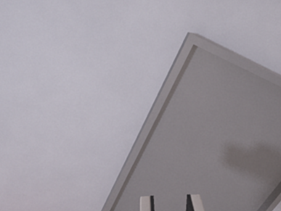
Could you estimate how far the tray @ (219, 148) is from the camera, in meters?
It's about 0.201 m away.
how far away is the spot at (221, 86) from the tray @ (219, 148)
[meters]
Looks like 0.057 m.
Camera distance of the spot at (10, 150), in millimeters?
Around 214 mm.
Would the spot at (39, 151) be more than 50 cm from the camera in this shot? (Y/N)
N.
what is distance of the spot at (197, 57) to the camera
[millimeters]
174 mm from the camera.
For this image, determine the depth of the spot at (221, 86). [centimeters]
18.1 cm or so.
